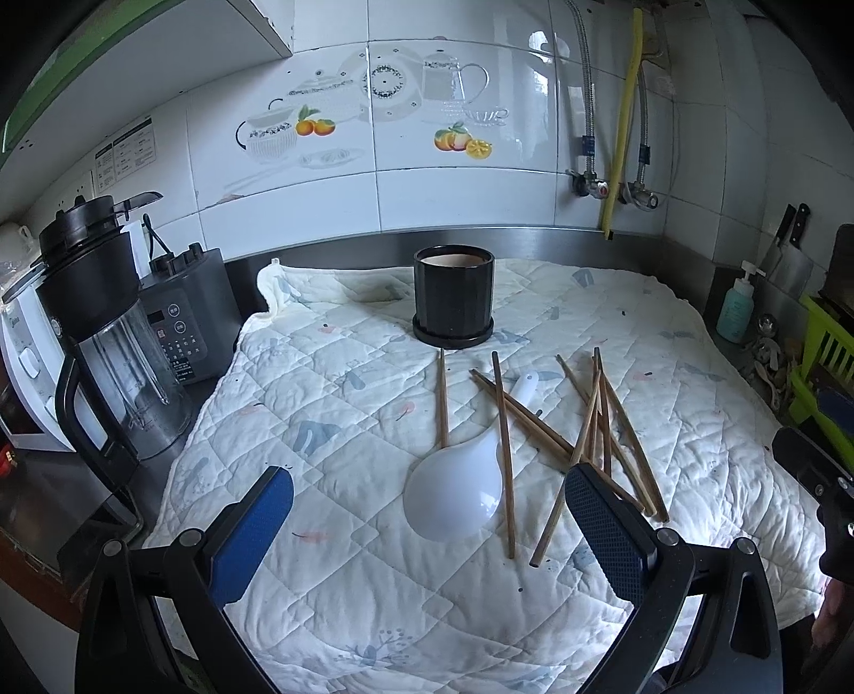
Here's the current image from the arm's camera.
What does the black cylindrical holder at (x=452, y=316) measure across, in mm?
approx. 96 millimetres
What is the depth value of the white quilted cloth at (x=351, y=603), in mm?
approx. 176 millimetres
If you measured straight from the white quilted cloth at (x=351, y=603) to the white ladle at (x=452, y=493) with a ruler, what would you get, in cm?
approx. 11.6 centimetres
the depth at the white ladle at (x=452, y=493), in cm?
approx. 24.5 centimetres
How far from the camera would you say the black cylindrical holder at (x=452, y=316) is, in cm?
approx. 39.9 centimetres
